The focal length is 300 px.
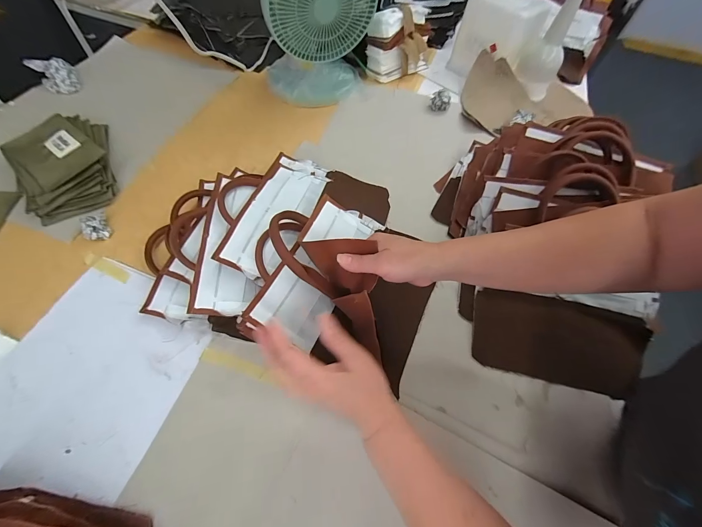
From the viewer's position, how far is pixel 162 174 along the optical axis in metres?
0.57

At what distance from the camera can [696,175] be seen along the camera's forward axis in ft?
6.09

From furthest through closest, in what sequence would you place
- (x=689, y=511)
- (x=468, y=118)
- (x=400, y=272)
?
(x=468, y=118), (x=400, y=272), (x=689, y=511)

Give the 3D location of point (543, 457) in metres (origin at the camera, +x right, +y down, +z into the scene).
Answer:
(0.234, 0.236, 0.370)

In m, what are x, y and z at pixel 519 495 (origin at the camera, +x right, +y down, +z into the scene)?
(0.197, 0.271, 0.356)

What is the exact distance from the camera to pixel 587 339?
16.93 inches

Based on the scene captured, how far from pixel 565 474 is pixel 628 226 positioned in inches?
11.55

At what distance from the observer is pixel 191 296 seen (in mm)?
426

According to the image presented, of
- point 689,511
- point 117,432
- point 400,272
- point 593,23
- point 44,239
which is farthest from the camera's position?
point 593,23

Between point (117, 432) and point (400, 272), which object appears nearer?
point (400, 272)

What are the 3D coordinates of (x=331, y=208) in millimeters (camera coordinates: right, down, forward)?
(-31, -87, 477)

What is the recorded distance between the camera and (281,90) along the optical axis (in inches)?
27.02

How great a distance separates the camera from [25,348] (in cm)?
41.4

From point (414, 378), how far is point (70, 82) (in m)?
0.94

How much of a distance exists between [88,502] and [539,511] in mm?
507

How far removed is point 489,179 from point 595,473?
41.0cm

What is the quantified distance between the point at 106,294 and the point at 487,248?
538 mm

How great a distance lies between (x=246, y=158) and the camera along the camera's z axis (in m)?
0.61

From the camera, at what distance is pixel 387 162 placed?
650 mm

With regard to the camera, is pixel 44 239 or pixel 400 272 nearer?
pixel 400 272

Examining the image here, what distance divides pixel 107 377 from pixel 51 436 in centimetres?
8.0

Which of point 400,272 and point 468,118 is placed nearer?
point 400,272

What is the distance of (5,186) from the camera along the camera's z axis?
553 mm
